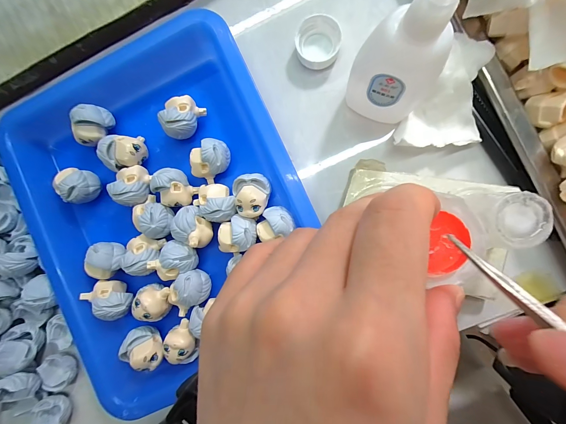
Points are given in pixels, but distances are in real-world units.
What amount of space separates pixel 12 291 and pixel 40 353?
0.164 ft

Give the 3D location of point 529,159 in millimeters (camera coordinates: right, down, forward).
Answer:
(145, -31, 148)

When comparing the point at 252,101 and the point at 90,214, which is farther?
the point at 90,214

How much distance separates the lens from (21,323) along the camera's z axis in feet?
0.590

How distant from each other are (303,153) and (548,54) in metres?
0.139

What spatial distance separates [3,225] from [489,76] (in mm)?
330

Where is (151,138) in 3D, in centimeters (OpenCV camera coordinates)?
(-9.6, -5.3, 18.3)

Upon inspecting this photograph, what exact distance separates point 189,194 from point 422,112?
0.536 ft

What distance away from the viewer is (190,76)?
0.184m

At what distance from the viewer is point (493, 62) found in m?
0.147

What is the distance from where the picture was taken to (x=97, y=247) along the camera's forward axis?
0.534 ft

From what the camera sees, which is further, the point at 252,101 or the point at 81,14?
the point at 81,14

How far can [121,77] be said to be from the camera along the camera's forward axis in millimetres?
189

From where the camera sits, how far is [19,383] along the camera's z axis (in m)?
0.162

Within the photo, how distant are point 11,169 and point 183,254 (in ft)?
0.432

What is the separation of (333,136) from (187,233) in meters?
0.117

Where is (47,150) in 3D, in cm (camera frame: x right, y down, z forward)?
(-17.7, -4.6, 18.8)

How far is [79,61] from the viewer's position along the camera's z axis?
189 mm

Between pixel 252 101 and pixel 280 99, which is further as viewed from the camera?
pixel 280 99

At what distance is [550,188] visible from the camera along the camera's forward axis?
5.69 inches

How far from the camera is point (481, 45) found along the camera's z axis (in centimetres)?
14.7
